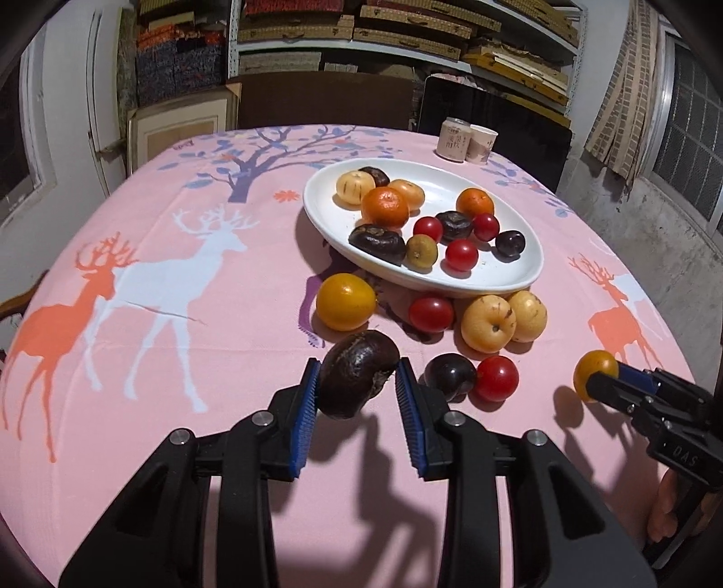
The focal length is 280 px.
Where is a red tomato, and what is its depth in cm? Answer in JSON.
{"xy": [496, 378], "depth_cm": 14.8}
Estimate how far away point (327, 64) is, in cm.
97.0
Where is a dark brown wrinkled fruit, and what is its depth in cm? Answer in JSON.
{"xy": [357, 373], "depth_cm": 9.6}
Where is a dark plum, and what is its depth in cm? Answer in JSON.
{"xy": [450, 376], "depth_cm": 14.5}
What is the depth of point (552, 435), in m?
0.141
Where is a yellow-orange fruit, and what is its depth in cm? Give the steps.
Pixel: (346, 301)
Endpoints: (326, 326), (362, 279)
Size in the image = √((362 − 326)² + (326 − 279)²) = 59 px
Actual size ≈ 3.8 cm
Depth = focal length × actual size ÷ size in the image = 280 × 3.8 ÷ 59 = 18.0 cm
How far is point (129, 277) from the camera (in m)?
0.186
